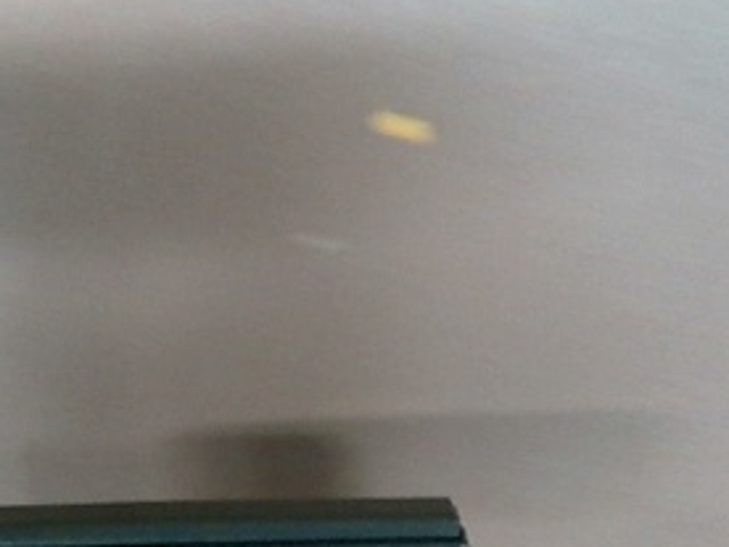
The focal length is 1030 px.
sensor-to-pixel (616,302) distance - 0.17 metres
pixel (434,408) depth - 0.18 metres
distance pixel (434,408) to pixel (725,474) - 0.05 metres
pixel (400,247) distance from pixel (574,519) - 0.06 metres
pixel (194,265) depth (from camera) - 0.17 metres
